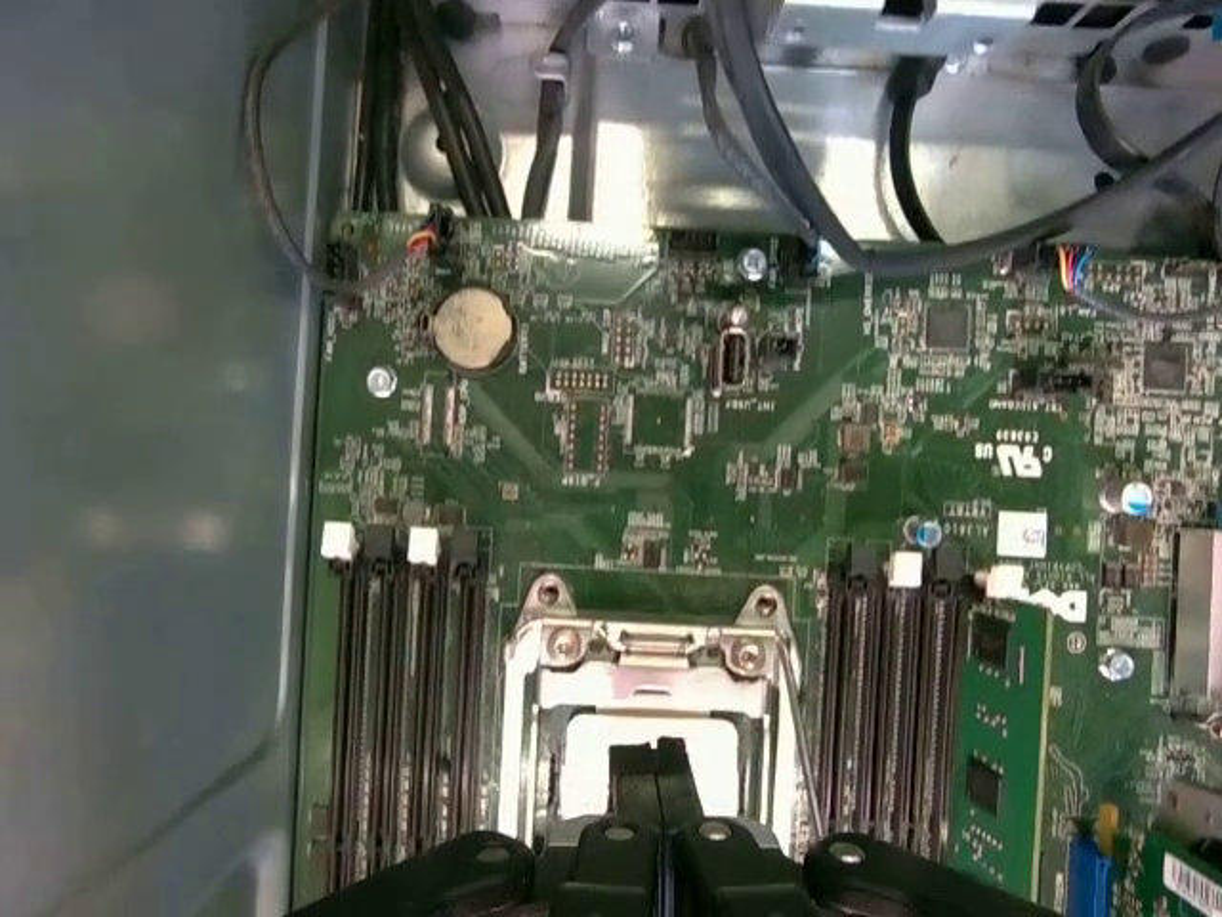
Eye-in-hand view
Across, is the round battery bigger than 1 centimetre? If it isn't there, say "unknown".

yes

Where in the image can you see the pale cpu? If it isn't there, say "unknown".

(573, 765)

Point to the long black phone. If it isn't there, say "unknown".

unknown

